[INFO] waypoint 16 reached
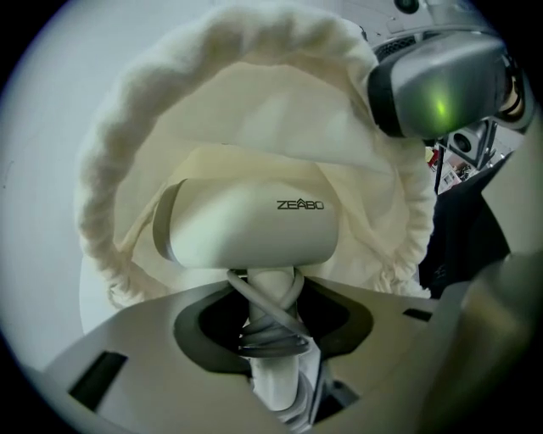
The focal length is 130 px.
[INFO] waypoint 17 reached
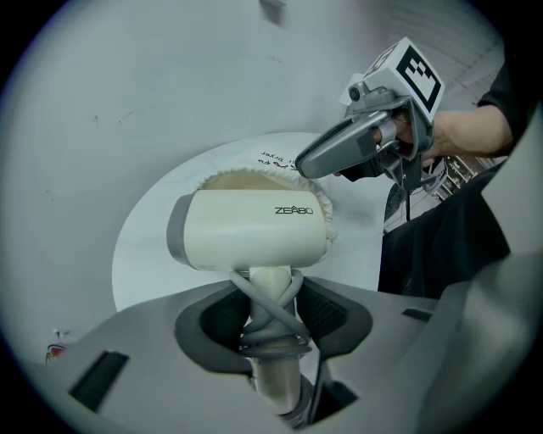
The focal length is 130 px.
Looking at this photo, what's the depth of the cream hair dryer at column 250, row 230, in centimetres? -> Looks like 9.3 cm.
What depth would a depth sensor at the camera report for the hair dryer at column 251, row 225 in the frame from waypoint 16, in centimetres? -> About 7.2 cm from the camera.
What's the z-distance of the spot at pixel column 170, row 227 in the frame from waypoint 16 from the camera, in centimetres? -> 6.9 cm, roughly.
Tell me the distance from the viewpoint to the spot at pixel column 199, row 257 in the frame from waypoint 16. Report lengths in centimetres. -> It's roughly 7.1 cm from the lens.
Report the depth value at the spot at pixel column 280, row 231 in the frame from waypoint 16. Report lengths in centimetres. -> Depth: 7.3 cm.
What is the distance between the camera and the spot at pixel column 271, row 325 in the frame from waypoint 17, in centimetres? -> Looks like 8.0 cm.
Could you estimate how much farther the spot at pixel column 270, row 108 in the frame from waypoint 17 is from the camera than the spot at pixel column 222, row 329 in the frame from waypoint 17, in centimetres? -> The gap is 37.5 cm.
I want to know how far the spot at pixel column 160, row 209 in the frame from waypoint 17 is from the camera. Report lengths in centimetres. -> Roughly 22.0 cm from the viewpoint.
